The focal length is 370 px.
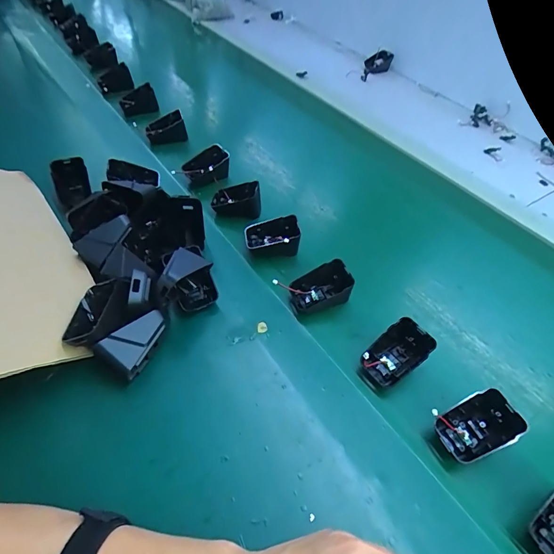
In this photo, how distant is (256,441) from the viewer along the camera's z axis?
0.33 meters

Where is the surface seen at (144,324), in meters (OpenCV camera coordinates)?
(-0.125, 0.045, 0.353)

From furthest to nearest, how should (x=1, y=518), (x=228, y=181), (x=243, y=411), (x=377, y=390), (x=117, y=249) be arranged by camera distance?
(x=228, y=181)
(x=117, y=249)
(x=377, y=390)
(x=243, y=411)
(x=1, y=518)

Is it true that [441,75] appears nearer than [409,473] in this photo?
No

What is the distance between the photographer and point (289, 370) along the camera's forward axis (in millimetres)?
375

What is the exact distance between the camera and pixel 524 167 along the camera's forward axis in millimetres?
695

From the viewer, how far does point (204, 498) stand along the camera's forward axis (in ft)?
0.99

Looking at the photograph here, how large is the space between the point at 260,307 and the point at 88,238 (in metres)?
0.21

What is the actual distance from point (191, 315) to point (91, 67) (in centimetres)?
79.4

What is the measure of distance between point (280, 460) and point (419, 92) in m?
0.90

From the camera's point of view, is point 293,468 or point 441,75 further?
point 441,75

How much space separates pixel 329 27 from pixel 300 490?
1.20m

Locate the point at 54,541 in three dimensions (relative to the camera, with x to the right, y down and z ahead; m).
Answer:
(-0.138, 0.164, 0.232)

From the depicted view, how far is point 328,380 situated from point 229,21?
1155mm

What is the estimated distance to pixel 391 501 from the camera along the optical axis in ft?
1.00

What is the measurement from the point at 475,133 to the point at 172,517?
0.85 metres

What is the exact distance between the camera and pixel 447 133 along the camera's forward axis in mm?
765

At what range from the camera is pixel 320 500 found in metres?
0.30

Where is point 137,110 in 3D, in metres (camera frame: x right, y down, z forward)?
(-0.265, -0.316, 0.713)

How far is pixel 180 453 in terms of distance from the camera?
32.1cm

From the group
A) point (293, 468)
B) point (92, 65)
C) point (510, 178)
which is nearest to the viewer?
point (293, 468)

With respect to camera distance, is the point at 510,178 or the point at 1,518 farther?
the point at 510,178

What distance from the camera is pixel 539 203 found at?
623mm
